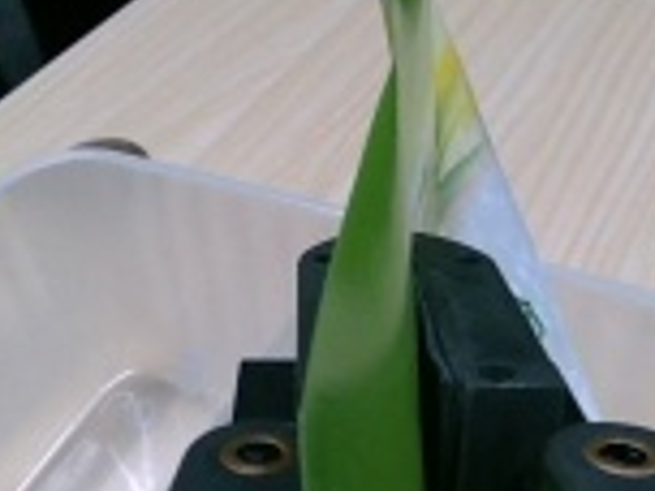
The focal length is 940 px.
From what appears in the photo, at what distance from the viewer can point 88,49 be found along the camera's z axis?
0.511 m

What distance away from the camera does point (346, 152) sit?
1.385ft

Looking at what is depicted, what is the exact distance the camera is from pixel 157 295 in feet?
1.006

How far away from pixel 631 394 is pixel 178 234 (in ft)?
0.453

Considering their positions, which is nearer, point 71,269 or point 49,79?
point 71,269

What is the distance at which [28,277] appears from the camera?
28.7cm

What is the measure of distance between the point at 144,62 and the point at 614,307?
0.336 meters

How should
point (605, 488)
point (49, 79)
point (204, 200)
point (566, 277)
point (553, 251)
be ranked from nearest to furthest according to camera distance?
1. point (605, 488)
2. point (566, 277)
3. point (204, 200)
4. point (553, 251)
5. point (49, 79)

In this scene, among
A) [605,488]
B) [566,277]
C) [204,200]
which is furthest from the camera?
[204,200]

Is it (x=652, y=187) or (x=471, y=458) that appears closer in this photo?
(x=471, y=458)

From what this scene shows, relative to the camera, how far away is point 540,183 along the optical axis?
398 mm

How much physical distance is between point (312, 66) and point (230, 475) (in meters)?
0.420

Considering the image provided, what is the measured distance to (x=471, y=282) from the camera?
0.336 ft

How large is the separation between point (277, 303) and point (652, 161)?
20.4 cm

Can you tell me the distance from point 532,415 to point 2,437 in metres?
0.248

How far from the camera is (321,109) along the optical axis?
17.71 inches

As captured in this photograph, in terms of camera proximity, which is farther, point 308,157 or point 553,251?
point 308,157

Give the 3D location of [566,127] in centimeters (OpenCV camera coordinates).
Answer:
(10.8, -5.3, 42.6)

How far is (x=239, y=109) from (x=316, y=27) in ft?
0.270

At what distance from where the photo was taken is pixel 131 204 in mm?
285

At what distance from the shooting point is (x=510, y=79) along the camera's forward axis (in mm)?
457

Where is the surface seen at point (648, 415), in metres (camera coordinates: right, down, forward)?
(0.083, 0.044, 0.238)

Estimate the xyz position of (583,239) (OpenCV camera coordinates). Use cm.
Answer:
(10.1, -0.2, 37.0)
